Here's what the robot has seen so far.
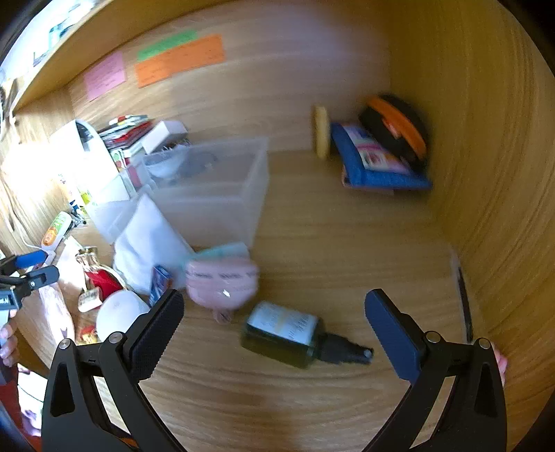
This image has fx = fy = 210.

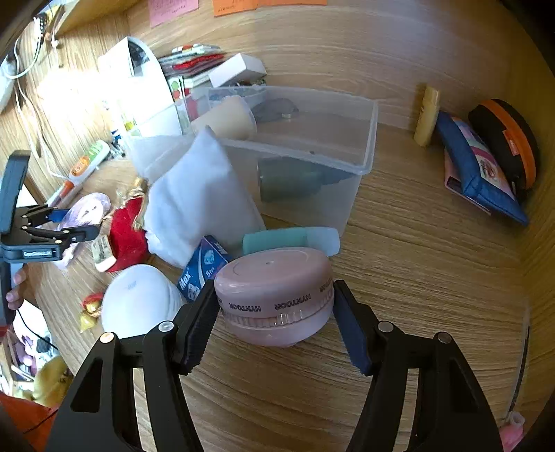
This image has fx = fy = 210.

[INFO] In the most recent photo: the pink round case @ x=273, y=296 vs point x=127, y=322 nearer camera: the pink round case @ x=273, y=296
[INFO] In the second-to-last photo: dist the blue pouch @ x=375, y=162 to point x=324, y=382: 10.2 in
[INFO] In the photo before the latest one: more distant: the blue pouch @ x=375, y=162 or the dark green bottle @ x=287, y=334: the blue pouch
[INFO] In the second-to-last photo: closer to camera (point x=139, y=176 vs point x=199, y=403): point x=199, y=403
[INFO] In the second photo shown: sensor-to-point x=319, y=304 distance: 3.5 in
